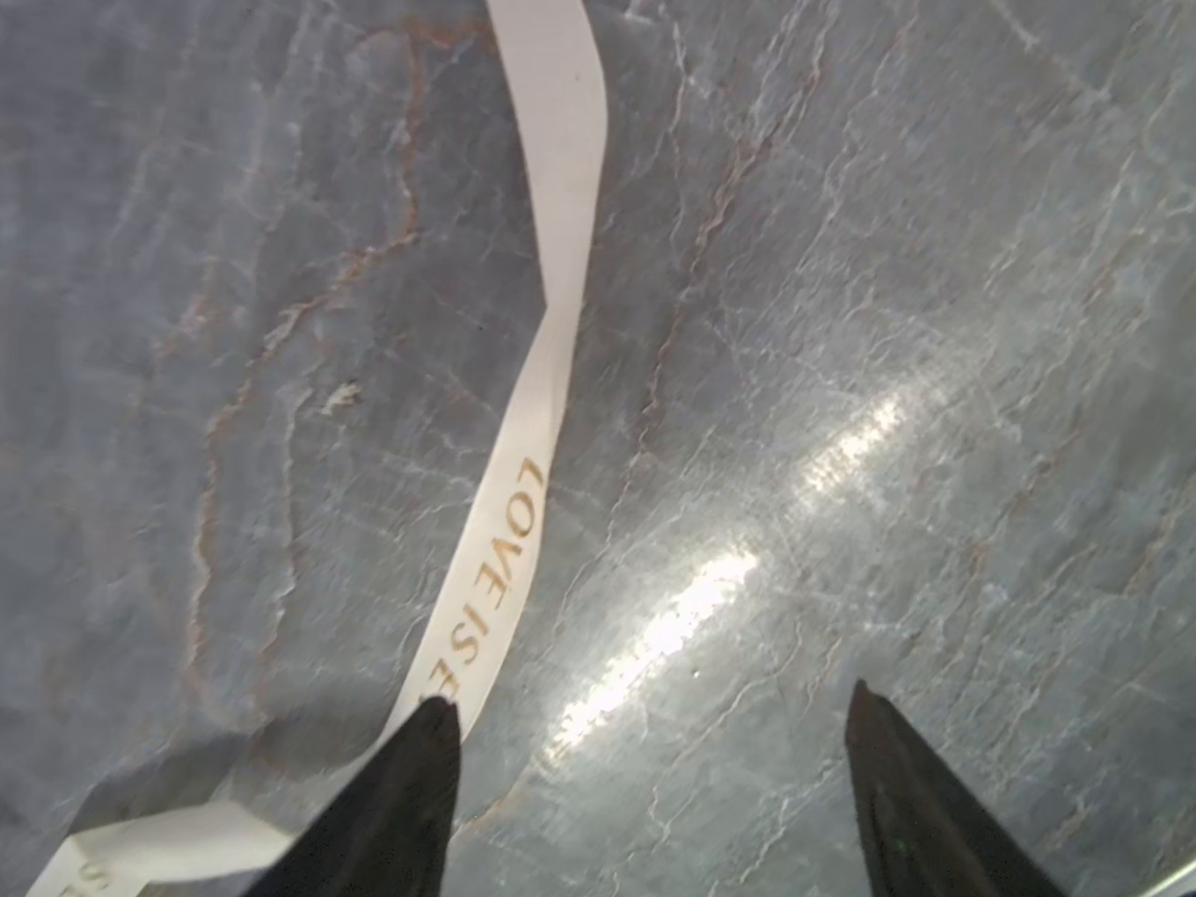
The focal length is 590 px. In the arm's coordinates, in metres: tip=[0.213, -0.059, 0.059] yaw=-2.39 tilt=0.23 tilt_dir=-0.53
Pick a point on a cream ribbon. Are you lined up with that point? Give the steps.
Cream ribbon: at (207, 841)
Where the gripper would land: (660, 562)
Gap right in the picture ≈ -0.127 m
Gap up in the picture ≈ -0.083 m
Picture right, in the arm's axes = (cos(yaw), sin(yaw)) = (cos(-2.39), sin(-2.39)) = (-0.731, -0.683)
Picture up, in the arm's axes = (-sin(yaw), cos(yaw)) = (0.683, -0.731)
Move = gap right × picture right + gap up × picture up = -0.127 × (-0.731, -0.683) + (-0.083) × (0.683, -0.731) = (0.036, 0.147) m
New position = tip + move = (0.213, -0.059) + (0.036, 0.147) = (0.249, 0.088) m
Length of the move = √(0.036² + 0.147²) = 0.151 m
Lined up (within 0.02 m)? 0.151 ≥ 0.02, so no
